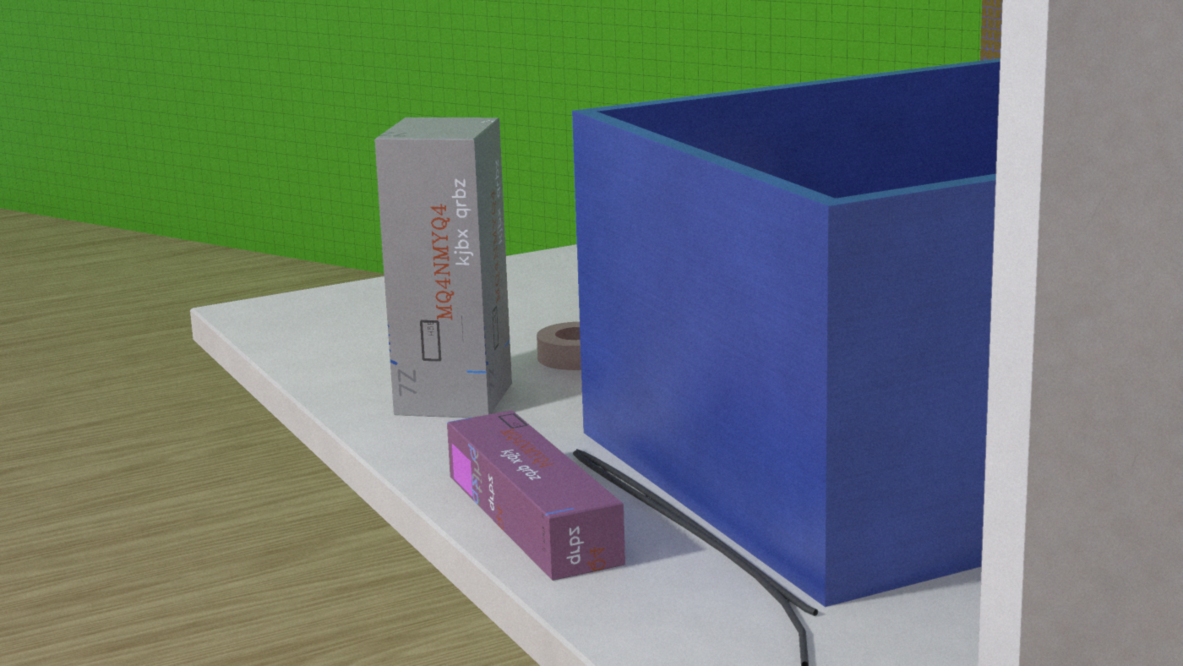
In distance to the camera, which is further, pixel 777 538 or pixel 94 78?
pixel 94 78

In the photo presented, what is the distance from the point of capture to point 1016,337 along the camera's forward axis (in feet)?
1.852

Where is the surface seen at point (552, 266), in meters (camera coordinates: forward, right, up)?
(1.631, -0.035, 0.059)

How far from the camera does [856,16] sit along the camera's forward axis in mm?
3566

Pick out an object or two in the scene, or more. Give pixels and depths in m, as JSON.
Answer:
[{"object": "box", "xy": [536, 494], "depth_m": 1.036}]

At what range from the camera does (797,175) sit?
124.1 cm

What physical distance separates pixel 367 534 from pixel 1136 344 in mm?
2484

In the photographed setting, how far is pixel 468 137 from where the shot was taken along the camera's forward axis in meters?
1.212

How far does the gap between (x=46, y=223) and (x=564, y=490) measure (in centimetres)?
430.9

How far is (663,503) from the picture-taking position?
3.633ft

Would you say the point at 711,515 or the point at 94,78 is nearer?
the point at 711,515

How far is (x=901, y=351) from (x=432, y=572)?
6.434ft

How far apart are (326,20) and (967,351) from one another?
11.677 feet

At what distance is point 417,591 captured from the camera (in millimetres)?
2775

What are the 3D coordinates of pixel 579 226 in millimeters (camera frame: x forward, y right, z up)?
(1186, -8, 69)

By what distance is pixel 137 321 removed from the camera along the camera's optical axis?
4.152m

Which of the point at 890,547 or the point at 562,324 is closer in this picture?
the point at 890,547

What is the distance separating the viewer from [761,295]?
984mm
